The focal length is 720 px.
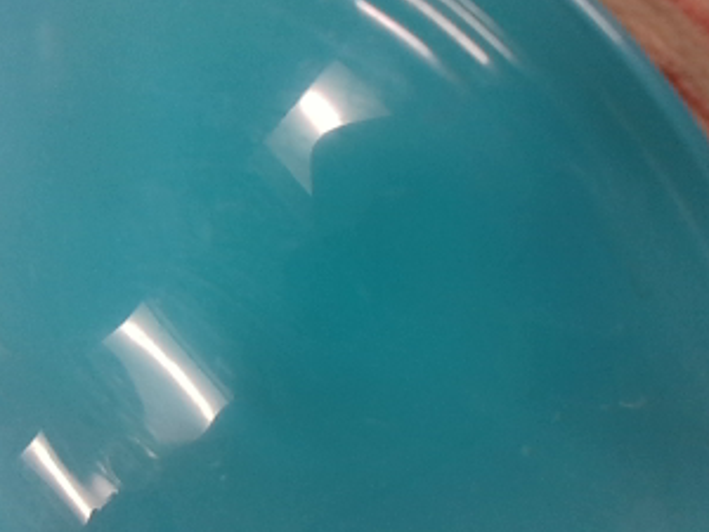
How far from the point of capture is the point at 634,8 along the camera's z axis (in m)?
0.067

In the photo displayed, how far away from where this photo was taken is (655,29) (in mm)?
67

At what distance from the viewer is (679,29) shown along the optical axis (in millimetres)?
66

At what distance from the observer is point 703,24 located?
0.214 ft
